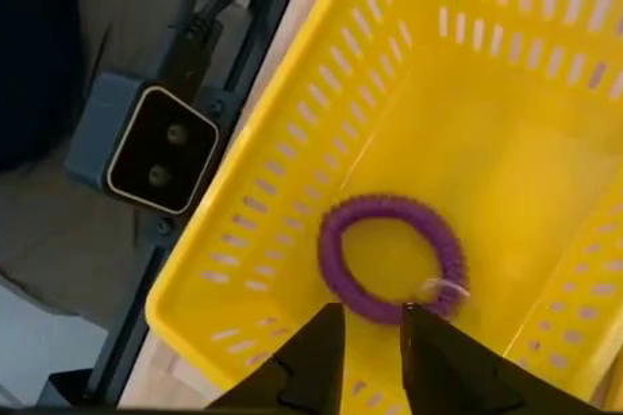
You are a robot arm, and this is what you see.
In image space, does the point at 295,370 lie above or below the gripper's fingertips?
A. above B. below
B
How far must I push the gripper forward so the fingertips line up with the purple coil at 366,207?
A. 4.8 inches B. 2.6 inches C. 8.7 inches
B
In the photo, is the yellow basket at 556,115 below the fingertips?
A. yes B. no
B
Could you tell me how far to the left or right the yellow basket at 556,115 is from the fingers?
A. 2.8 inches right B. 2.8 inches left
A
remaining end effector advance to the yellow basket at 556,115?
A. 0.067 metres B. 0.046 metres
A
